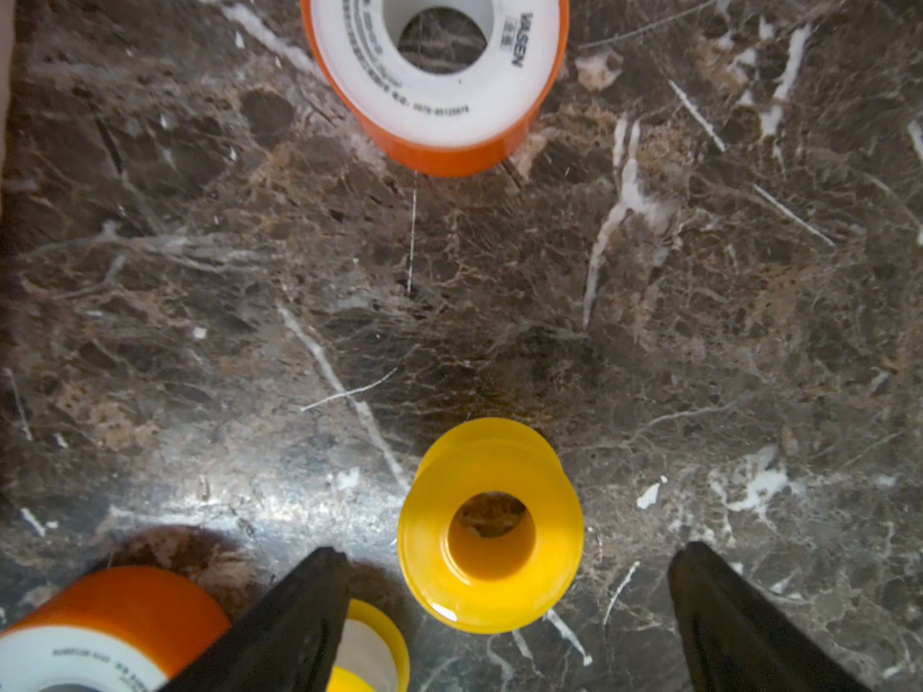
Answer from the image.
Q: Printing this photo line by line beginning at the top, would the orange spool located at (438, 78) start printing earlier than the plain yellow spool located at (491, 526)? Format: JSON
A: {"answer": "yes"}
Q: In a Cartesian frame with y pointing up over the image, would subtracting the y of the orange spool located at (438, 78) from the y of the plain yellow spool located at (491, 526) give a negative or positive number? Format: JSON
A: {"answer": "negative"}
